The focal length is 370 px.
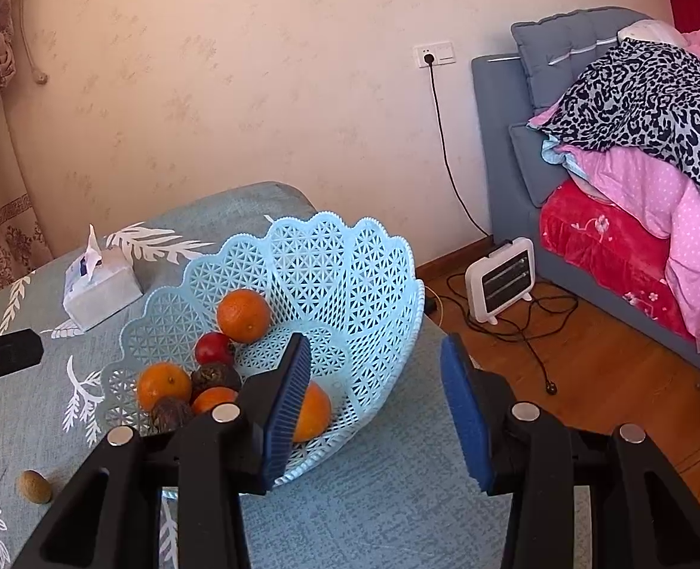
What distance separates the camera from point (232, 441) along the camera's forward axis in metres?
0.075

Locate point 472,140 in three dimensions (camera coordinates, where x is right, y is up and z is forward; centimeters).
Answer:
(49.8, 58.4, 136.5)

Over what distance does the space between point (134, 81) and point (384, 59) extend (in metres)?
0.851

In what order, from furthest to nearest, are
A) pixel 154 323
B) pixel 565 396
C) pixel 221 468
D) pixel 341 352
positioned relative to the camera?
pixel 565 396 > pixel 154 323 > pixel 341 352 > pixel 221 468

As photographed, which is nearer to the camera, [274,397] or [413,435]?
[274,397]

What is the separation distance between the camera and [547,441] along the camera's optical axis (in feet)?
0.215

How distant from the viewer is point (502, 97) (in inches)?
47.69

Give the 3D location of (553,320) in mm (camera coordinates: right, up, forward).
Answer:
(727, -143, 1173)

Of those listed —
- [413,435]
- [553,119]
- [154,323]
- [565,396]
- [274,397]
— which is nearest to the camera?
[274,397]

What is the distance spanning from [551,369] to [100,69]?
1.709 metres

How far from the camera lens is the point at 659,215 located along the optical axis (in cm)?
75.5

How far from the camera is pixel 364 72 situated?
1111 mm

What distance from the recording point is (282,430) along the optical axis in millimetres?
86

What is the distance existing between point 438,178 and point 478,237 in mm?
371

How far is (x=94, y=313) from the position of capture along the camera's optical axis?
0.339 metres

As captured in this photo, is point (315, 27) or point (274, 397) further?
point (315, 27)

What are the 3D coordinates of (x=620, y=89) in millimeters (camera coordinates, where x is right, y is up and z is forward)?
(942, 661, 890)

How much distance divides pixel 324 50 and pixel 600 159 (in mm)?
978

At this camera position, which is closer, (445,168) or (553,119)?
(553,119)

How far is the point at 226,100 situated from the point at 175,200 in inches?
14.14

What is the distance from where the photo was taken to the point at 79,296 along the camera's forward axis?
0.324m

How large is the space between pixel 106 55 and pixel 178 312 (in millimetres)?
1085

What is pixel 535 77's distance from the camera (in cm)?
111.2
